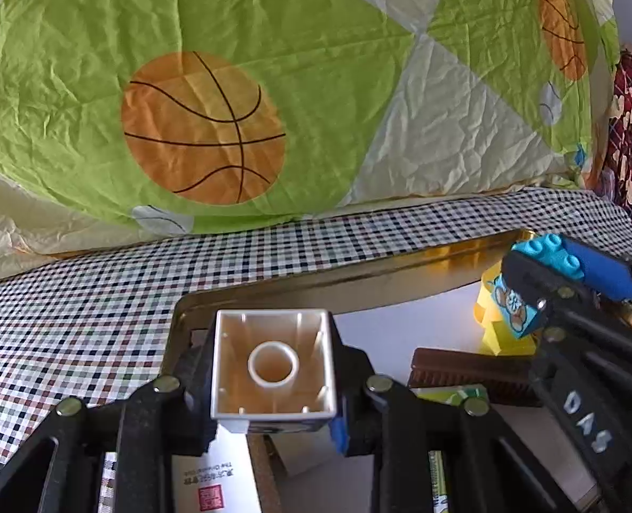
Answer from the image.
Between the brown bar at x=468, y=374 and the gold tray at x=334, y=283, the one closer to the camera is the brown bar.
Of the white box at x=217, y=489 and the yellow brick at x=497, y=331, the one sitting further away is the yellow brick.
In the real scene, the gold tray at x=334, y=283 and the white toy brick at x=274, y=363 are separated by 0.13 metres, point to point.
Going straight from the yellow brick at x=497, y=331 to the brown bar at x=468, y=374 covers 0.04 metres.
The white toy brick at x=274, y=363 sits 0.09 metres from the camera.
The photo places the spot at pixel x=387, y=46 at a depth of 0.28 metres.
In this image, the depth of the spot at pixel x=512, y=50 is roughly 0.31 metres.
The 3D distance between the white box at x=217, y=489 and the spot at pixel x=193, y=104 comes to 0.29 metres.
